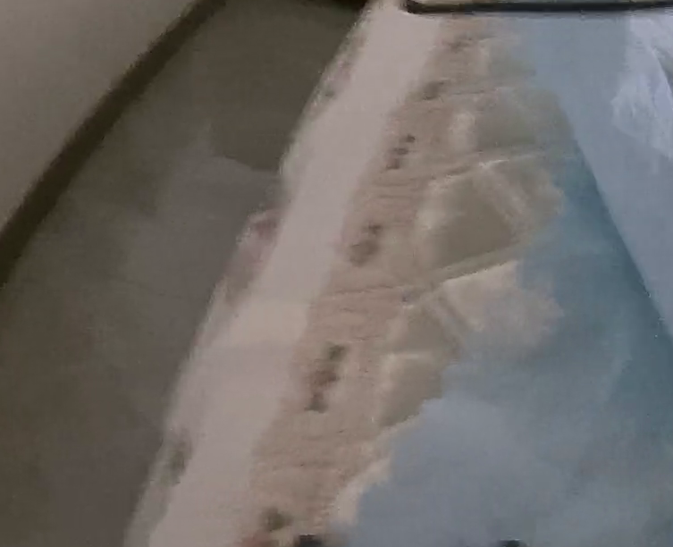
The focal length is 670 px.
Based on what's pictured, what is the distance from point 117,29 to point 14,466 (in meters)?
0.689

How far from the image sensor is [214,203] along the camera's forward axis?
39.97 inches

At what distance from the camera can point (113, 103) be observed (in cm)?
107.6

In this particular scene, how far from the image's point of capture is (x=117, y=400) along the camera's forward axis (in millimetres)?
781

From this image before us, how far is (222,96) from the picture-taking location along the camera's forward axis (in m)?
1.188

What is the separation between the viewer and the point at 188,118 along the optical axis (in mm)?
1132

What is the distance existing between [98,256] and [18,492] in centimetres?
35.5

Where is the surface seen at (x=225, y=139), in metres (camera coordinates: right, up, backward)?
(-0.190, 0.231, -1.111)

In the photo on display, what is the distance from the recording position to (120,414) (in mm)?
771

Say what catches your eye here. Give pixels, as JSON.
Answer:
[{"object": "quilted white mattress", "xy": [419, 254]}]

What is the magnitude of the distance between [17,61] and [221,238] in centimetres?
39.8

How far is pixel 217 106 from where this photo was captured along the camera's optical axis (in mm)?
1168

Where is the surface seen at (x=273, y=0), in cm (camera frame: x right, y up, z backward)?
(-15.6, 64.4, -146.2)

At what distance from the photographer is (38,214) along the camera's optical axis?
3.039 ft

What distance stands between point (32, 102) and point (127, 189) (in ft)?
0.731
